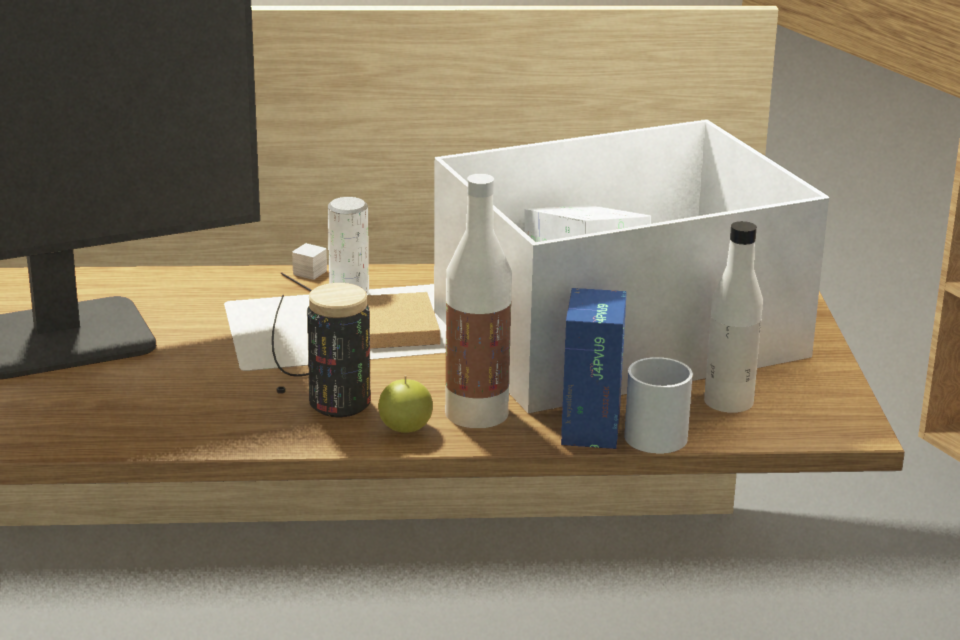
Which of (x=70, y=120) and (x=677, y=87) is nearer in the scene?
(x=70, y=120)

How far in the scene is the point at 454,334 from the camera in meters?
2.096

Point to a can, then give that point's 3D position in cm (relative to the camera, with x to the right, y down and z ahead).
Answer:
(348,242), at (-17.4, -10.3, 239.9)

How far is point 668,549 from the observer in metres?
3.077

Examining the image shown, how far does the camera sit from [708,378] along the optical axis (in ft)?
7.166

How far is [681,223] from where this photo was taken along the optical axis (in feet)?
7.037

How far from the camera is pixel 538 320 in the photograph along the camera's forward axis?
2.120 meters

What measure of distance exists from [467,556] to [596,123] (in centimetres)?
76.3

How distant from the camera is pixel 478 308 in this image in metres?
2.069

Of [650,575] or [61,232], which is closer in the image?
[61,232]

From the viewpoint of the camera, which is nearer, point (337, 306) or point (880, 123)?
point (337, 306)

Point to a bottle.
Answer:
(478, 317)

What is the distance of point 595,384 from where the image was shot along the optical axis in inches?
81.26

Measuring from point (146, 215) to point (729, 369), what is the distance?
2.496ft

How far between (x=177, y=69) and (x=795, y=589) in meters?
1.381

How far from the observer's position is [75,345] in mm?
2293

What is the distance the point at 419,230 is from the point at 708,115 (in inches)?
19.48

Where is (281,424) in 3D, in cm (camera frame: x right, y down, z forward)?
(-23.5, 12.3, 213.8)

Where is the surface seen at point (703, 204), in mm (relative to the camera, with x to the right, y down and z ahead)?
(309, -160, 2501)
